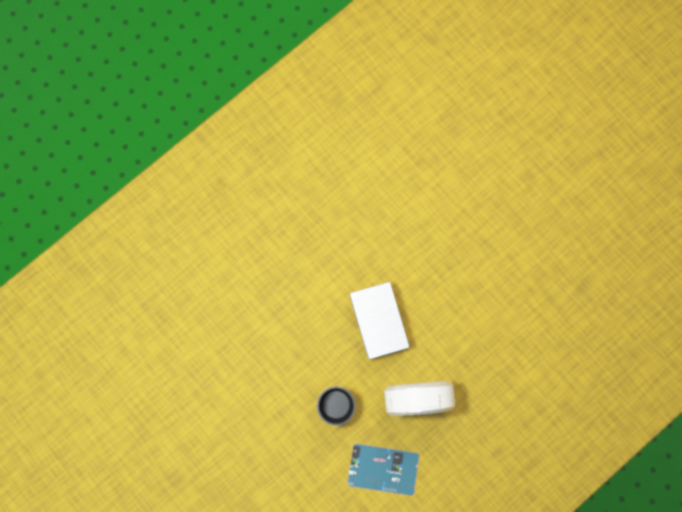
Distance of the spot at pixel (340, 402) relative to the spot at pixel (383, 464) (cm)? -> around 9.6 centimeters
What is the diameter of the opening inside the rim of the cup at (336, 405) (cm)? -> around 4.5 centimeters
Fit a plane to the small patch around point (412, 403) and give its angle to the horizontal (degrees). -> around 18°
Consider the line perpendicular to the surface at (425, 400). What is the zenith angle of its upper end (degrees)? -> around 4°
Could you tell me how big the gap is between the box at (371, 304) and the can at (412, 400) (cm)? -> around 3.9 centimeters
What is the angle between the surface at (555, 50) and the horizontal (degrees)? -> around 0°
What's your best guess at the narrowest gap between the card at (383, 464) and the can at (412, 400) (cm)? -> around 4.9 centimeters
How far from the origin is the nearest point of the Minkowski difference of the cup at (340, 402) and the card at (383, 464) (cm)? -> around 3.6 centimeters
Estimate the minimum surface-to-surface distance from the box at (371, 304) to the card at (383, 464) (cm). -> around 10.9 centimeters
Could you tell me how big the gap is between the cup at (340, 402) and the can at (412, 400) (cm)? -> around 3.8 centimeters
